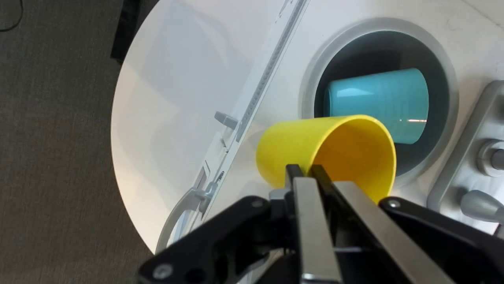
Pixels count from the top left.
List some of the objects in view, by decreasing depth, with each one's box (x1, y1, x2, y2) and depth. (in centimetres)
- gray round sink: [300, 18, 459, 185], 28.1 cm
- light blue cup: [324, 69, 429, 144], 26.7 cm

